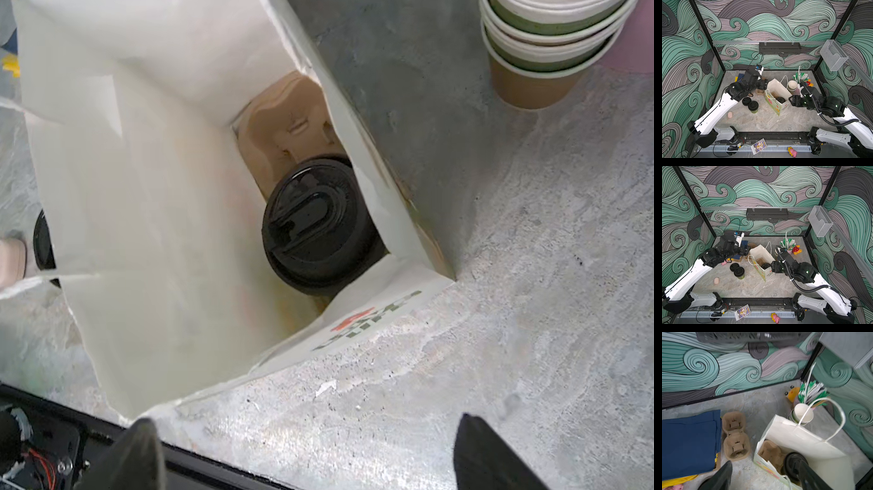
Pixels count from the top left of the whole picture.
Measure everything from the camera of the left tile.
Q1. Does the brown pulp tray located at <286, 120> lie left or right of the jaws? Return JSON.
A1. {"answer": "left"}

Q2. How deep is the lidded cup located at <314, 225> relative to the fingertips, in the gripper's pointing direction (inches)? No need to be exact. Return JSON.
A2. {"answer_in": 7}

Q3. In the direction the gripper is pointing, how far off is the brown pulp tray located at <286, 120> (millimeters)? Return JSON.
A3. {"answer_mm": 338}

